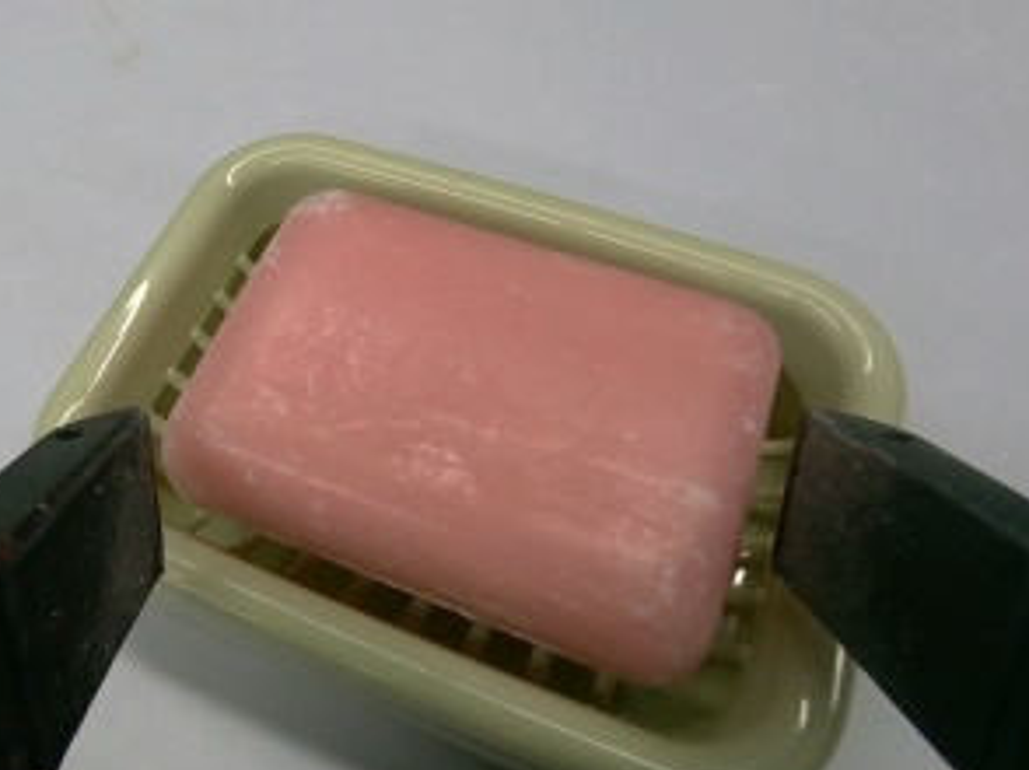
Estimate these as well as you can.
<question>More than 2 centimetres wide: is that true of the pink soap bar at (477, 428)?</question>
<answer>Yes</answer>
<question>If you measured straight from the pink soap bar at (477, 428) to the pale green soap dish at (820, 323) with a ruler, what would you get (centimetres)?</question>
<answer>6.1 centimetres</answer>
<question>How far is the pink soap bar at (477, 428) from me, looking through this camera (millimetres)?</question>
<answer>100 millimetres</answer>
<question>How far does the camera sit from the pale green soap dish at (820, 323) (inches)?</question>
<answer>4.7 inches</answer>
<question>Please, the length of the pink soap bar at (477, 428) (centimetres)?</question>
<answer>7.5 centimetres</answer>
